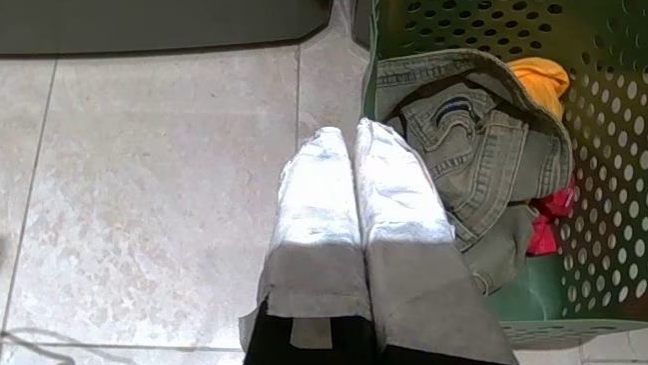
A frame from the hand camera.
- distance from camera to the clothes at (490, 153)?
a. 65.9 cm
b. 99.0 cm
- a
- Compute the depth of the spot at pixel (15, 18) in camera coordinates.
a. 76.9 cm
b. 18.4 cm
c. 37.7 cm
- a
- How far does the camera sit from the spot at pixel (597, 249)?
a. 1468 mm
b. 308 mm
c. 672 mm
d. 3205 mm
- c
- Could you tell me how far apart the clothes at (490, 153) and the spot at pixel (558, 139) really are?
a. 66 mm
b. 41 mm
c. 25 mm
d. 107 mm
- a
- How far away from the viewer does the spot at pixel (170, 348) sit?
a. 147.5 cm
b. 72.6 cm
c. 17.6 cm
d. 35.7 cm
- b
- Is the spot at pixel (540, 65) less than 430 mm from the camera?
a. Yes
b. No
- b
